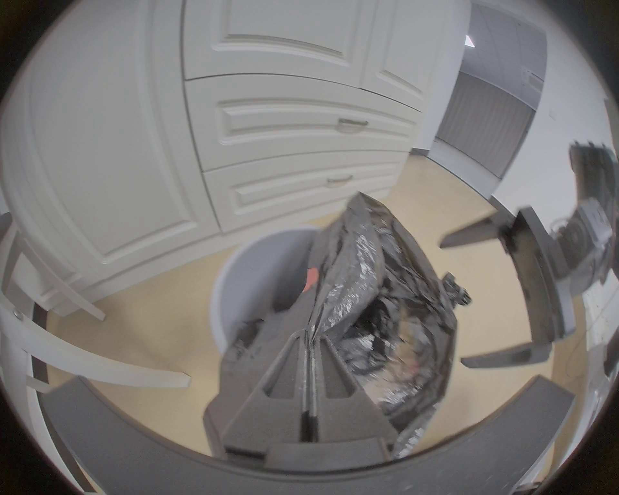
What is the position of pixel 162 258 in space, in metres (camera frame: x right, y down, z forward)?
(-0.419, 0.030, 0.379)

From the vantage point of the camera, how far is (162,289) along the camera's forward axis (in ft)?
1.254

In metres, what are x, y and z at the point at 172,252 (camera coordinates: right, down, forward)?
(-0.383, 0.011, 0.388)

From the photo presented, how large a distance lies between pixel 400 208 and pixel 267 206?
65.4cm

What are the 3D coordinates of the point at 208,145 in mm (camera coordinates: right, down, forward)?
(-197, -201, 266)

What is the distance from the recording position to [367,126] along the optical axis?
41.9 centimetres

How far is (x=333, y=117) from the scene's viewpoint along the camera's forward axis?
0.352 m

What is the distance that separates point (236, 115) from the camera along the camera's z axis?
251 millimetres

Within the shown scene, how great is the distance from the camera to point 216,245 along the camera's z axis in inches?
18.42

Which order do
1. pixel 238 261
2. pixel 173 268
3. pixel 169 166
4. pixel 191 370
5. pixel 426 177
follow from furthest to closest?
pixel 426 177, pixel 173 268, pixel 191 370, pixel 169 166, pixel 238 261

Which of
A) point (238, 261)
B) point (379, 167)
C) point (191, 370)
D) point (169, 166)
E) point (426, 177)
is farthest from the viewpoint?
point (426, 177)

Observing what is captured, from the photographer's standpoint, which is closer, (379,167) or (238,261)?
(238,261)

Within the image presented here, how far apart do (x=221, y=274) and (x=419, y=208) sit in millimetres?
963

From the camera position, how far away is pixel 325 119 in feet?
1.141

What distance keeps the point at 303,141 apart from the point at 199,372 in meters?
0.600

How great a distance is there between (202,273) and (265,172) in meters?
0.337

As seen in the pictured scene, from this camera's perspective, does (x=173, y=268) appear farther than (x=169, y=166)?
Yes

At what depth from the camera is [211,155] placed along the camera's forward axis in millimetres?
282

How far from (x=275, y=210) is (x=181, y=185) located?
25.9cm

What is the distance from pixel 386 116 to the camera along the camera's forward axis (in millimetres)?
419

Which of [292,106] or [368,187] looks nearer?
[292,106]

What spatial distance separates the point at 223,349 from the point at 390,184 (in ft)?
2.803

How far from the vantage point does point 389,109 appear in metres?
0.403
